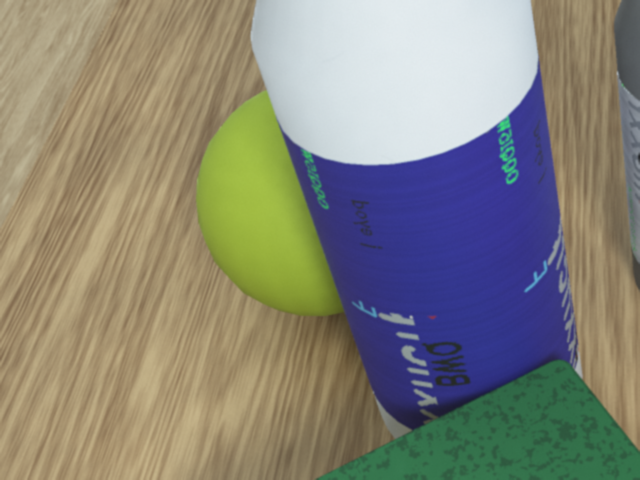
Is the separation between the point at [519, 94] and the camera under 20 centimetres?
No
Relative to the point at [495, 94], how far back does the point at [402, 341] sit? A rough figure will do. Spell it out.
Five centimetres
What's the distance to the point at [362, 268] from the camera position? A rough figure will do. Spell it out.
Twenty-eight centimetres
